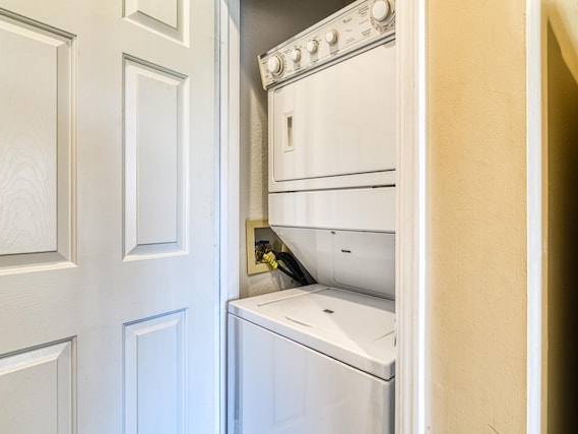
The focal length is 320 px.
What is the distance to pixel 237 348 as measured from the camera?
1.22 m

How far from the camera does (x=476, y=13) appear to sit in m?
0.60

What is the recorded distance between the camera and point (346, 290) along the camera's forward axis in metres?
1.45

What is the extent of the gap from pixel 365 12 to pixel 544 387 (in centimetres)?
106

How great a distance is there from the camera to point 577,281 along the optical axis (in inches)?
31.7

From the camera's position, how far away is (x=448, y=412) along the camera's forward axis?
64cm

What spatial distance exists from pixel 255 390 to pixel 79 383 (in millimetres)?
536

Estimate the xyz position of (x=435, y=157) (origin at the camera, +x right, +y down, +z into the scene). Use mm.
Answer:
(297, -122, 655)

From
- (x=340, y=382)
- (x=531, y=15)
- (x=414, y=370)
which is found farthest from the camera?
(x=340, y=382)

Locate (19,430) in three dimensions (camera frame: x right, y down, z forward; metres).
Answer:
(-0.66, 0.52, 0.81)

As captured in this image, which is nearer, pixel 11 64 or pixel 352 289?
pixel 11 64

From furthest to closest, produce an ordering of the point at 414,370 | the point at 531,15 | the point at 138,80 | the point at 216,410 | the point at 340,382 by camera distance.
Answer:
the point at 216,410 → the point at 138,80 → the point at 340,382 → the point at 414,370 → the point at 531,15

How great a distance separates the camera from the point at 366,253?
3.98 ft

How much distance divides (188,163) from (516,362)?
1.04m

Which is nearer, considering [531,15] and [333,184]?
[531,15]

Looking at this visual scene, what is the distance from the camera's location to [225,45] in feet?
4.12

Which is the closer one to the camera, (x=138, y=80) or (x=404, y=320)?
(x=404, y=320)

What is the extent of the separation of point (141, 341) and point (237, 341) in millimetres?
341

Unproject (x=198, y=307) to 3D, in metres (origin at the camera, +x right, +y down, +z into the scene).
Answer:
(-0.33, 0.33, 1.18)

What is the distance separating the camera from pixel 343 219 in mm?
1114

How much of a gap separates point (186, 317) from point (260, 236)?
495mm

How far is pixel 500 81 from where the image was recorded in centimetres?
57

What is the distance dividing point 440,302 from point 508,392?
0.18 metres
